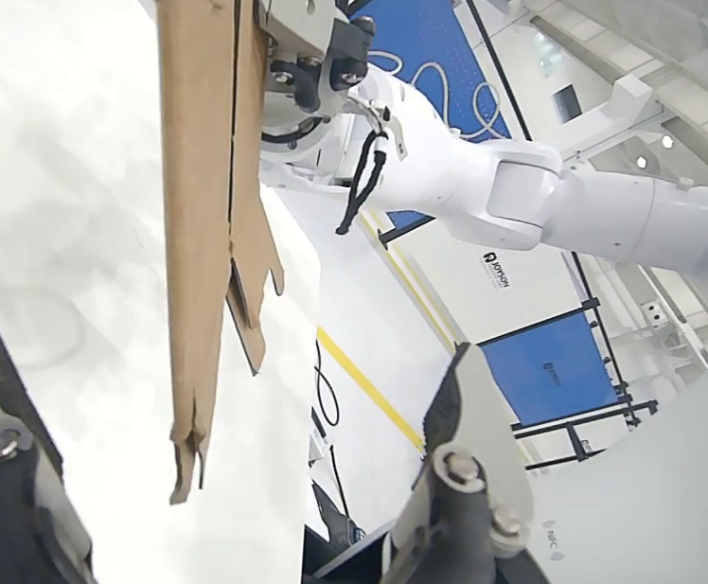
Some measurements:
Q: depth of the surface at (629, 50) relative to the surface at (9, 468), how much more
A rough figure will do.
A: 18 feet
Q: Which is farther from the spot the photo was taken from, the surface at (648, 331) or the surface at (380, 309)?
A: the surface at (648, 331)
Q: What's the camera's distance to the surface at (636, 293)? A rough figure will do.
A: 15 feet
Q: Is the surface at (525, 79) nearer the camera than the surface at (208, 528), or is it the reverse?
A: the surface at (208, 528)
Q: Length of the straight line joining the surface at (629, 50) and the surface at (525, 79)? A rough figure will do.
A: 3 feet
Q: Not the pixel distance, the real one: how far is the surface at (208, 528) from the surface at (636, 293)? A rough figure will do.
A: 17 feet
